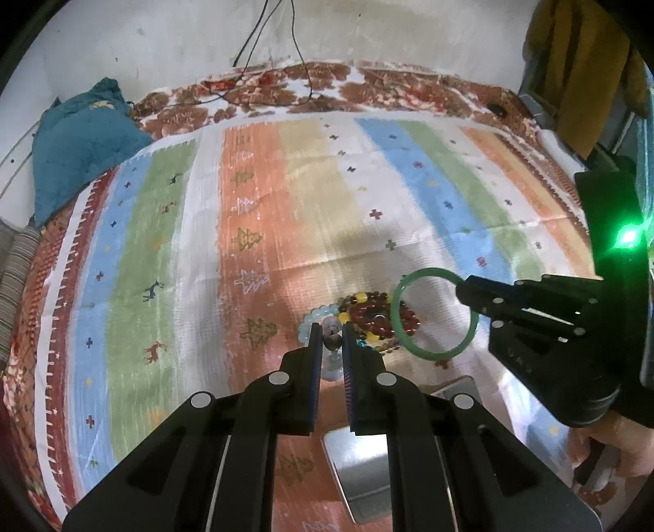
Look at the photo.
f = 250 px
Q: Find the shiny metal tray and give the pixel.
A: (360, 470)
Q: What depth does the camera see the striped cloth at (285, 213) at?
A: approximately 35.5 cm
